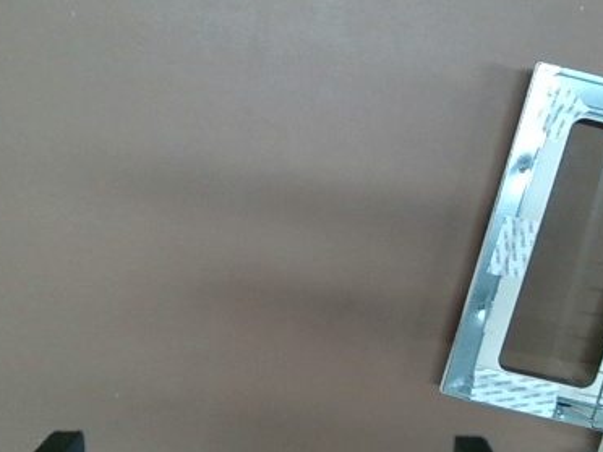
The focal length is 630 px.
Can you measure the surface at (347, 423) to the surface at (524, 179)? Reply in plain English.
Best guess: 276mm.
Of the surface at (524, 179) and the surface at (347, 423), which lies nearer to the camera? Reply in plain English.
Going with the surface at (524, 179).
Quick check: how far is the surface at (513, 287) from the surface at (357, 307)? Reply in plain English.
That's roughly 136mm.
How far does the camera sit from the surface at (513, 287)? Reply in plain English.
Around 521mm.
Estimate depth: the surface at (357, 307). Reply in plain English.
About 562mm.
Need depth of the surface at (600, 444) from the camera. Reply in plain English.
About 558mm.
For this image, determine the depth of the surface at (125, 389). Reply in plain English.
The camera is 581mm from the surface at (125, 389).
